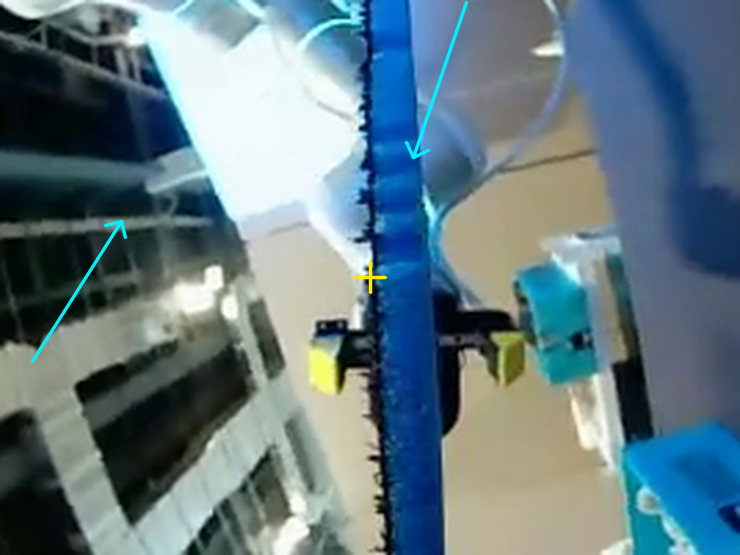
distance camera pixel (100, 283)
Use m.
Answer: 5.05 metres.
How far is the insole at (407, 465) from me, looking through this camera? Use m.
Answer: 0.07 metres.
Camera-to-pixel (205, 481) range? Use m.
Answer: 5.63 metres.
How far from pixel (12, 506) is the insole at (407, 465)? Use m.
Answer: 4.57 metres.
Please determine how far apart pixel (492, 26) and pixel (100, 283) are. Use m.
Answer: 4.32 metres.
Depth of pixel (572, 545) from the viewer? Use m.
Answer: 2.36 metres.
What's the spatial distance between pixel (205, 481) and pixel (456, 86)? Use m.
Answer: 4.94 metres.
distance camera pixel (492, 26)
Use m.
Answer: 2.04 metres.
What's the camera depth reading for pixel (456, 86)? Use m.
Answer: 2.12 metres.
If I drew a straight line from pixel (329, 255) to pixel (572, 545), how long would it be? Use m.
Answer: 1.71 metres.
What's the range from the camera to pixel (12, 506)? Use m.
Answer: 3.45 metres.
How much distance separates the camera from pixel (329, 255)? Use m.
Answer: 2.44 metres.
